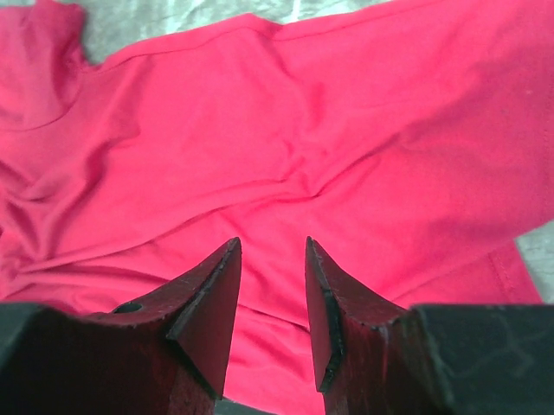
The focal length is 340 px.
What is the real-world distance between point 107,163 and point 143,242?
0.079m

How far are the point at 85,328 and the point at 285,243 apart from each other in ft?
0.743

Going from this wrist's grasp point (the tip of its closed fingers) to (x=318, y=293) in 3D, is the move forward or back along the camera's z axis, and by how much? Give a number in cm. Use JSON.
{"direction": "back", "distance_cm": 5.7}

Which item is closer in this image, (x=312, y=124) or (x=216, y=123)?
(x=312, y=124)

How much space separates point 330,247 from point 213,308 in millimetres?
168

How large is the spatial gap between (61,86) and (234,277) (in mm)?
286

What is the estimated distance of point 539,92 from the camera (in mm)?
195

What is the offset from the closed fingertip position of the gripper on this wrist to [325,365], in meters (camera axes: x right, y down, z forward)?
(0.015, 0.018, -0.072)

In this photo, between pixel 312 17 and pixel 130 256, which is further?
pixel 130 256

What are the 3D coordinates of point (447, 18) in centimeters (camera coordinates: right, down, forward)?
(9.8, -11.3, 20.2)

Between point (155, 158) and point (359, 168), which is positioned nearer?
point (359, 168)

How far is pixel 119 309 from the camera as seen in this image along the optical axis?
0.076 m

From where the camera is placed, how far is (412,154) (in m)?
0.225

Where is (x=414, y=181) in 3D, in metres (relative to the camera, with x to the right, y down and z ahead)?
(0.087, -0.016, 0.228)

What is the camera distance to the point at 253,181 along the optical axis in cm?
26.7

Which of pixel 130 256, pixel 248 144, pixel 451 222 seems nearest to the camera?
pixel 451 222

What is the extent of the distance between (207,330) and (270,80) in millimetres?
198

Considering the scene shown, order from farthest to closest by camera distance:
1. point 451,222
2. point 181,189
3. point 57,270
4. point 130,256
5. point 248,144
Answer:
point 57,270
point 130,256
point 181,189
point 248,144
point 451,222

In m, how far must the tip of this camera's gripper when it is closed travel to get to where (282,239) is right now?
0.118

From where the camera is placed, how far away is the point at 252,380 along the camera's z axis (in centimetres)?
30.3

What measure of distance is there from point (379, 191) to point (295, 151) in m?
0.067

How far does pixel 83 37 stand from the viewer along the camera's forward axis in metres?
0.302

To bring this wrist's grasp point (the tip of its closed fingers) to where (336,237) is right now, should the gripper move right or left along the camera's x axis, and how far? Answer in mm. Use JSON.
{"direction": "right", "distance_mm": 44}

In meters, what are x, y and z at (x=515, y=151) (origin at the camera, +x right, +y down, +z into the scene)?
(0.141, -0.033, 0.205)

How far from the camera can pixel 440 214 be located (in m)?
0.226

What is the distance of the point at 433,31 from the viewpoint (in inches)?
8.13

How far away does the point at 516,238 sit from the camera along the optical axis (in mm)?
215
